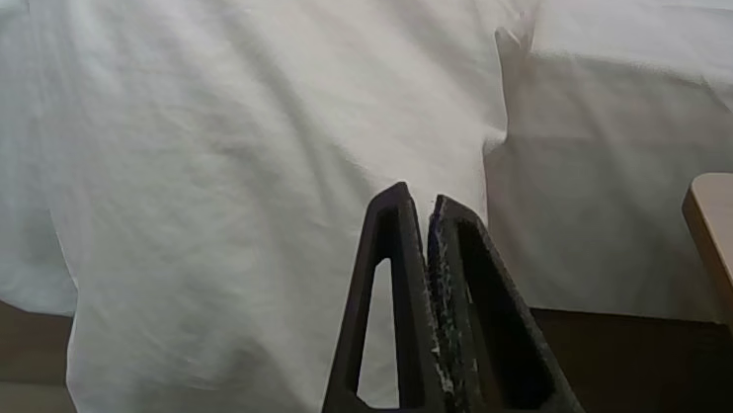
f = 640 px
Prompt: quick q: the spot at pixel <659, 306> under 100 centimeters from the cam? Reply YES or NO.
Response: YES

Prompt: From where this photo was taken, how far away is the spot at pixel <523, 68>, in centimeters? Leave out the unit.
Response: 43.1

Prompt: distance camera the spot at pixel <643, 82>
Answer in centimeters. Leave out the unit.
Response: 42.0

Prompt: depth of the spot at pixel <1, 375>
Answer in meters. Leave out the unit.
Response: 0.860

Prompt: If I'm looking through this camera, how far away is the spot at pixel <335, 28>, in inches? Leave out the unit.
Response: 14.2

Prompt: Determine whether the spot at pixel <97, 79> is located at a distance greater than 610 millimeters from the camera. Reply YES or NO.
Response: NO

